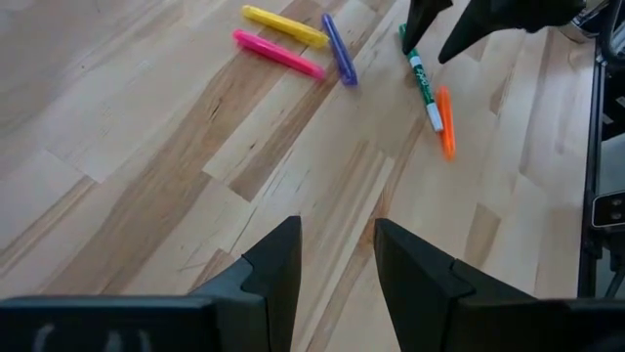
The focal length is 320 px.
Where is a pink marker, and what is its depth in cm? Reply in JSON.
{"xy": [252, 42], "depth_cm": 28.4}
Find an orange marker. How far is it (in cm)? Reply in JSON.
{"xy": [443, 99], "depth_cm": 34.2}
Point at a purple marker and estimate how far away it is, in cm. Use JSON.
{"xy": [344, 60], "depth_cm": 31.4}
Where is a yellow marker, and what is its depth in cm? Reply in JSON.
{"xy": [307, 34], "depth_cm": 30.9}
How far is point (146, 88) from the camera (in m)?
0.245
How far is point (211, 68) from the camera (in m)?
0.269
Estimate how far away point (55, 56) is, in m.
0.230
